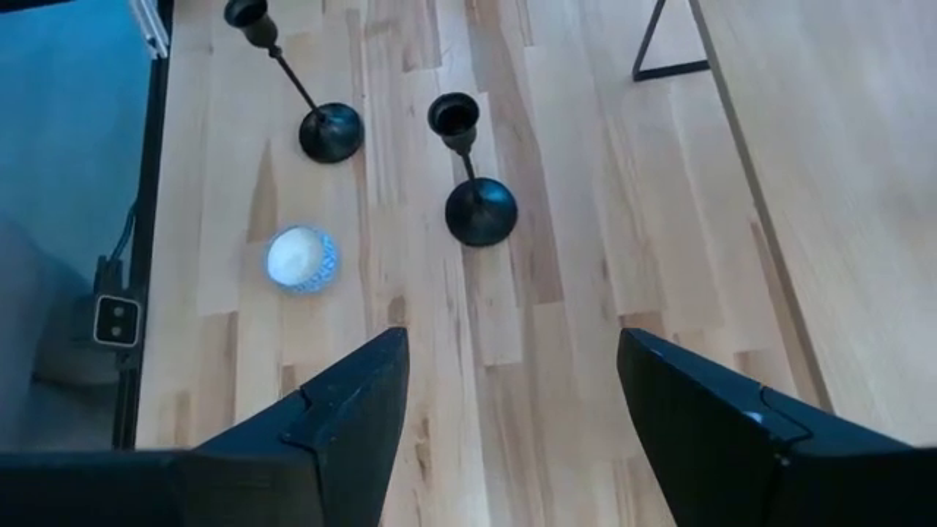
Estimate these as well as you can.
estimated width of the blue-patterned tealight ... 65 millimetres
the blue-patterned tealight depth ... 437 millimetres
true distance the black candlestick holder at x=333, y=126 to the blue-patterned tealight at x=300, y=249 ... 134 millimetres
